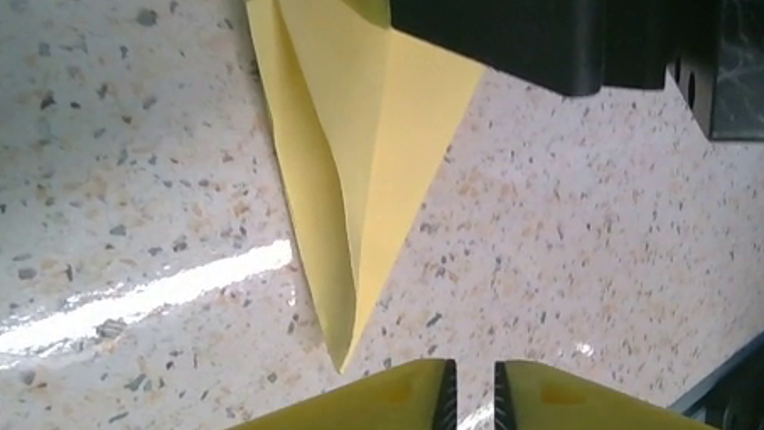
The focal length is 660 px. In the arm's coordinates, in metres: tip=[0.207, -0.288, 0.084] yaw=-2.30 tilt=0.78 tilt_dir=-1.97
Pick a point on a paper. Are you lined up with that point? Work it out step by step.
Paper: pixel (368, 100)
Going straight down, the gripper lands at: (251, 243)
Gap right in the image ~ 0.032 m
Gap up in the image ~ 0.029 m
Image right, in the arm's axes = (cos(yaw), sin(yaw)) = (cos(-2.30), sin(-2.30)) = (-0.666, -0.746)
Image up, in the arm's axes = (-sin(yaw), cos(yaw)) = (0.746, -0.666)
Move = gap right * image right + gap up * image up = 0.032 * (-0.666, -0.746) + 0.029 * (0.746, -0.666) = (0.000, -0.043) m
Target = tip + move = (0.207, -0.288) + (0.000, -0.043) = (0.207, -0.331) m
Length of the move = sqrt(0.000**2 + (-0.043)**2) = 0.043 m
Lined up (within 0.02 m)? 0.043 >= 0.02, so no
